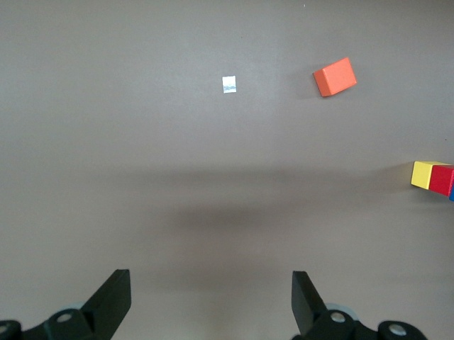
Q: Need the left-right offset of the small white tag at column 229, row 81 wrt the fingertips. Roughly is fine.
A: 0.01m right
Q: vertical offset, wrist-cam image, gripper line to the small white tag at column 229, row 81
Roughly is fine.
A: 0.20m up
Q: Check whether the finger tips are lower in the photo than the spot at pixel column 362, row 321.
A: no
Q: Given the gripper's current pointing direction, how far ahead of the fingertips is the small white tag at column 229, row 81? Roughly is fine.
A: roughly 0.37m
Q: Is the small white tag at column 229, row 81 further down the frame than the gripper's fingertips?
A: no
